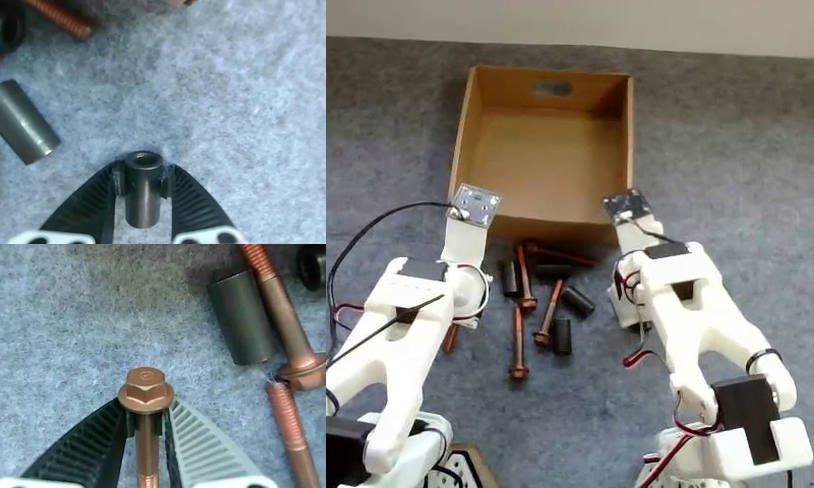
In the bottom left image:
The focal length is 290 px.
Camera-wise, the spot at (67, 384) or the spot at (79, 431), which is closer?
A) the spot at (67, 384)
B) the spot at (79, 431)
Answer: B
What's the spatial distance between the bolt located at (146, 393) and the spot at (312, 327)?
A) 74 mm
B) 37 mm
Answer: A
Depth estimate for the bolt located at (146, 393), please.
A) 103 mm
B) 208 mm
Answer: A
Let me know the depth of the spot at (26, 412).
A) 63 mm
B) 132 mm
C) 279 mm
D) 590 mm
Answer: B
